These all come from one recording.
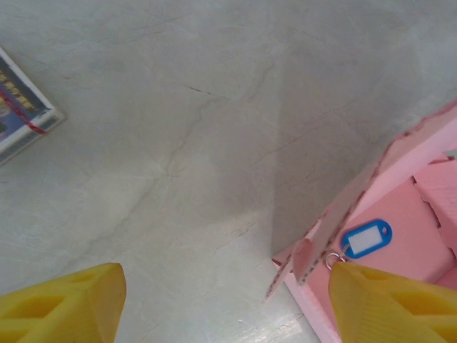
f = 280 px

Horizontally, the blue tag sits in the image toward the right.
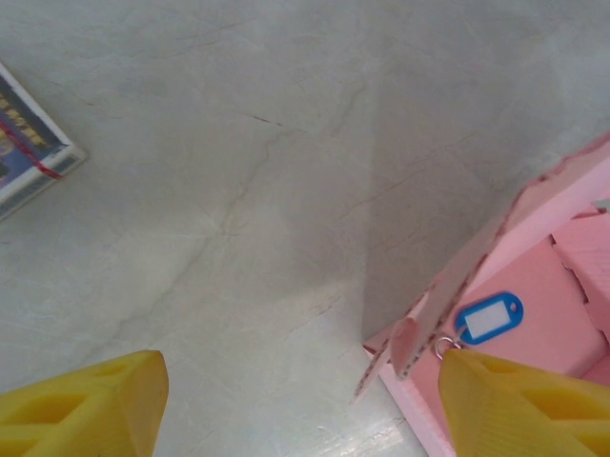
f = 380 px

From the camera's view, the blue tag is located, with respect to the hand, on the right.
